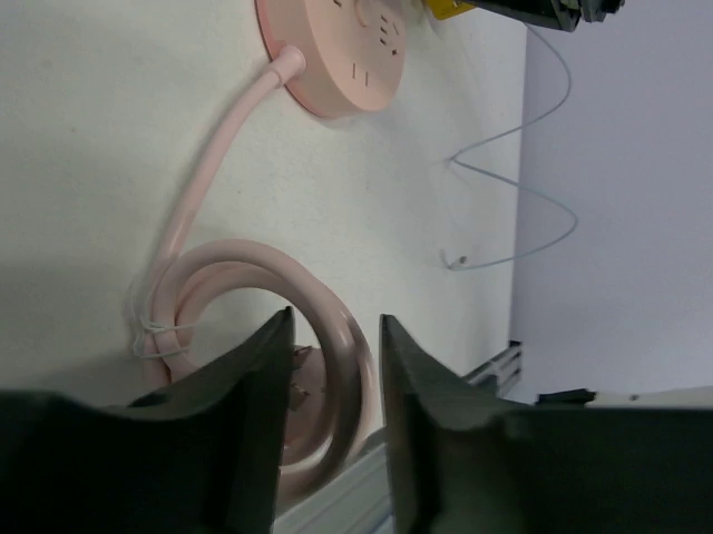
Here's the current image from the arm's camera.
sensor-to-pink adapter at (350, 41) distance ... 21.8 cm
